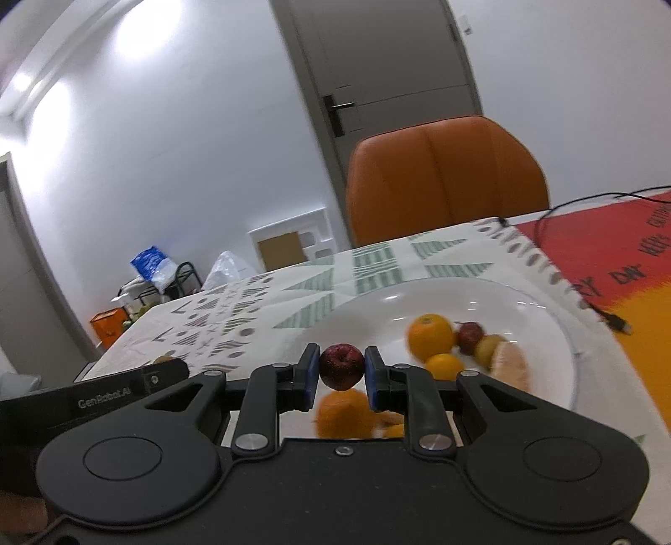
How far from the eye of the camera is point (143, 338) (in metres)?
0.445

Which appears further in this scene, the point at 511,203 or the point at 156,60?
the point at 156,60

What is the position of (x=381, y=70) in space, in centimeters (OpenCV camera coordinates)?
(18.8, -106.0, 134.5)

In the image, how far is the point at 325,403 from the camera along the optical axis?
184 mm

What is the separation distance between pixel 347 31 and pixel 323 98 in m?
0.410

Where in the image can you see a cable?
(588, 198)

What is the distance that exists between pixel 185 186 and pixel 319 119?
0.883m

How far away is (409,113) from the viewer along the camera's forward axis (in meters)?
1.444

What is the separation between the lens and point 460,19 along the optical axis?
1101mm

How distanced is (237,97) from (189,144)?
39.8 cm

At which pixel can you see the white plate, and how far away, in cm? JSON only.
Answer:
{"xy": [562, 335], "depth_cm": 16.4}

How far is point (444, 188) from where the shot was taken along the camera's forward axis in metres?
0.702

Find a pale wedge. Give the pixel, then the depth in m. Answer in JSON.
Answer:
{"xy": [511, 366], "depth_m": 0.165}

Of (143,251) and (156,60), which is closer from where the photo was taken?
(156,60)

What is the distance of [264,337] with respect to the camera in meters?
0.340

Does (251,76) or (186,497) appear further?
(251,76)

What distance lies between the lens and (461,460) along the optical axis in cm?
5.1

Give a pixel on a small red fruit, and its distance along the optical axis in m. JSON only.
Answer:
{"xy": [342, 367], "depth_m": 0.119}

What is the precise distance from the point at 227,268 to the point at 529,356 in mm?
1658

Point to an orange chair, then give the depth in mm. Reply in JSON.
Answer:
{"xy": [444, 184], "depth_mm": 700}

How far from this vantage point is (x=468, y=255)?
0.364 m

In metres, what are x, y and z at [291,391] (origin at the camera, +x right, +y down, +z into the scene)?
(-0.017, 0.036, 0.092)
